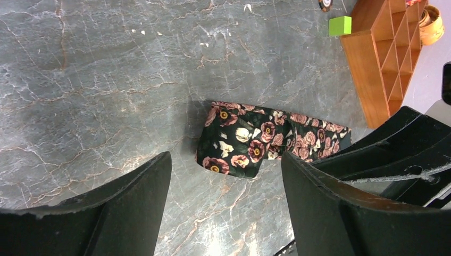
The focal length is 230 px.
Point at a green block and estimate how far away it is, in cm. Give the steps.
Location: (340, 23)
Edges: (340, 16), (340, 35)
Size in pixels = 35 - 16 = 19 px
Actual size: about 2.7 cm
Distance from the camera = focal length * actual size / size in pixels = 230 * 2.7 / 19 = 32.7 cm
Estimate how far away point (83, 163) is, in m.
0.162
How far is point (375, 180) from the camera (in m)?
0.178
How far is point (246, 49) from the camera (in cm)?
25.1
